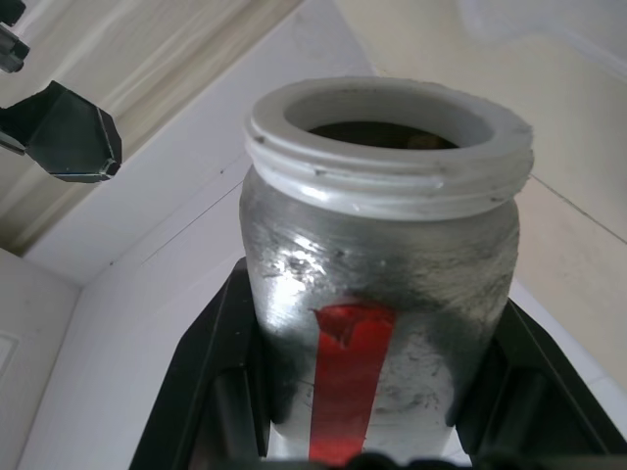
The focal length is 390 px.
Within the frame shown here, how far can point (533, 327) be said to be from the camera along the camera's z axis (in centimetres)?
6.9

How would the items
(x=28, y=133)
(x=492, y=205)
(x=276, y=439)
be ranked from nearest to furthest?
1. (x=492, y=205)
2. (x=276, y=439)
3. (x=28, y=133)

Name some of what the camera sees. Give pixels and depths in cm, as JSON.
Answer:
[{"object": "jar", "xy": [377, 283], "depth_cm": 5.3}]

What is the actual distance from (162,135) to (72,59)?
22.7 centimetres

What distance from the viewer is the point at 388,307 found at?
0.178ft

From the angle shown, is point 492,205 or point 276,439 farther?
point 276,439

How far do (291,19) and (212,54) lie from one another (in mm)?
187

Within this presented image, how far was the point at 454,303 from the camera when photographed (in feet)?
0.183

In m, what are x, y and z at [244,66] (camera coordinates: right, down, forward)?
(-0.155, -0.380, 0.856)

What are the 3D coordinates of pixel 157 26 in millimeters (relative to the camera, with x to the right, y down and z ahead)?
(-324, -434, 788)

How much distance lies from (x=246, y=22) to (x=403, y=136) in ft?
2.885

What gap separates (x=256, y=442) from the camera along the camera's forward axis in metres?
0.067

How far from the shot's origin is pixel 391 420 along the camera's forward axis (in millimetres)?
65

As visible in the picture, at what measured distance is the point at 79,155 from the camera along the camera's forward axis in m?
0.152

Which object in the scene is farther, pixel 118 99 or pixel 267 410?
pixel 118 99

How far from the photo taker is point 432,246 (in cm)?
5.2

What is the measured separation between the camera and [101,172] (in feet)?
0.493
